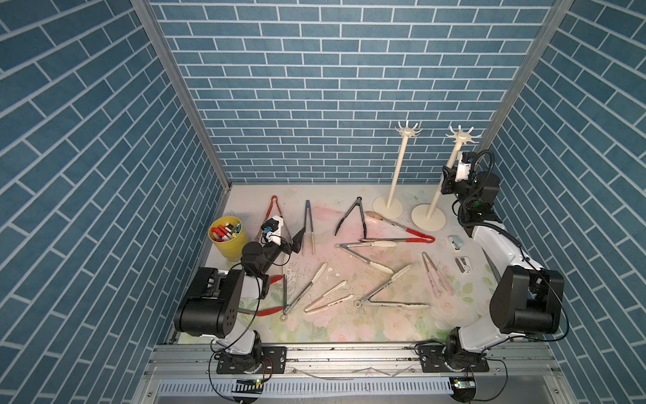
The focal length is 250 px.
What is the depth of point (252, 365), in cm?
68.8
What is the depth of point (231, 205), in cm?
115.6
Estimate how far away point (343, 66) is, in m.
0.850
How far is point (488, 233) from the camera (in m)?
0.586
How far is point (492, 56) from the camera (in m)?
0.831
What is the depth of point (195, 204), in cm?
99.9
